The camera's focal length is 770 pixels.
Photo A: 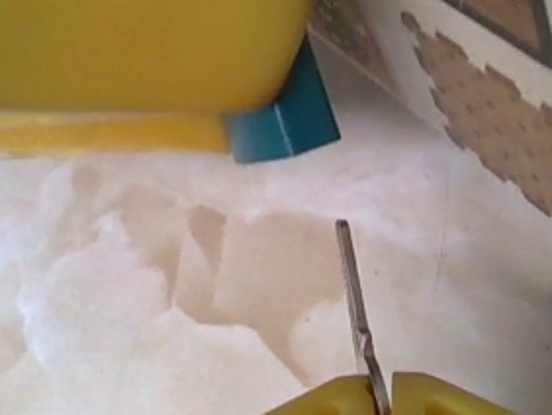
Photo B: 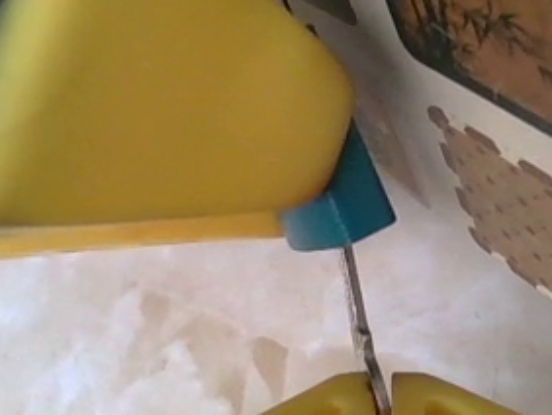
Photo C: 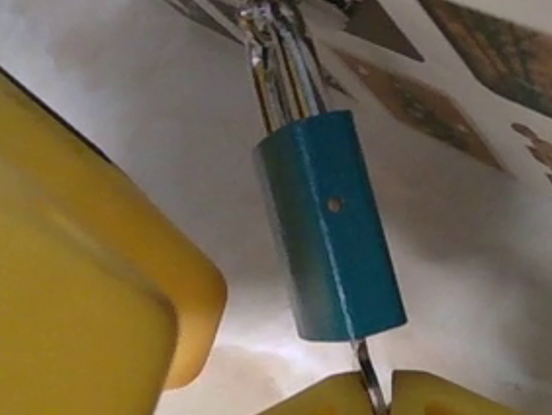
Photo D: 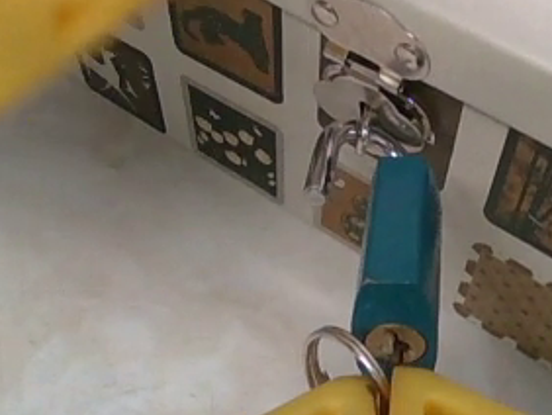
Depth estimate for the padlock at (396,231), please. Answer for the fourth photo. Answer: Its depth is about 10.2 centimeters.
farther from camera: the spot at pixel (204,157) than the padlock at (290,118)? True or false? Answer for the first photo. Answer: True.
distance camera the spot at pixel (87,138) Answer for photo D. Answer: Approximately 20.2 centimeters.
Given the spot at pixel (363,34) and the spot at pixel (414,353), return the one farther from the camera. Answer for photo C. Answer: It would be the spot at pixel (414,353).
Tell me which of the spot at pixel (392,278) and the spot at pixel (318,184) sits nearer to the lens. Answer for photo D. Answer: The spot at pixel (392,278), by the look of it.
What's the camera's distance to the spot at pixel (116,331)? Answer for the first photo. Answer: The camera is 15.8 centimeters from the spot at pixel (116,331).
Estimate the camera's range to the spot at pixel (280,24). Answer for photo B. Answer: It's about 7.4 centimeters away.
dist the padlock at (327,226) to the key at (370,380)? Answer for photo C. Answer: My estimate is 1.9 centimeters.
